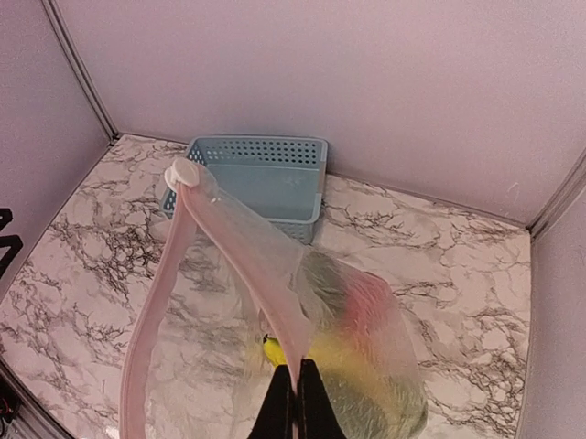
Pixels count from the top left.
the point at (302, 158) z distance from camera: 668 mm
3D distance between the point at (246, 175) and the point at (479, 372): 605 mm
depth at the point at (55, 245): 633 mm
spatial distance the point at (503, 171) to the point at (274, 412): 621 mm
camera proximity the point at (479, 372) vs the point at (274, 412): the point at (274, 412)
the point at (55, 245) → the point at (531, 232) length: 1107 mm
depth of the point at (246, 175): 693 mm
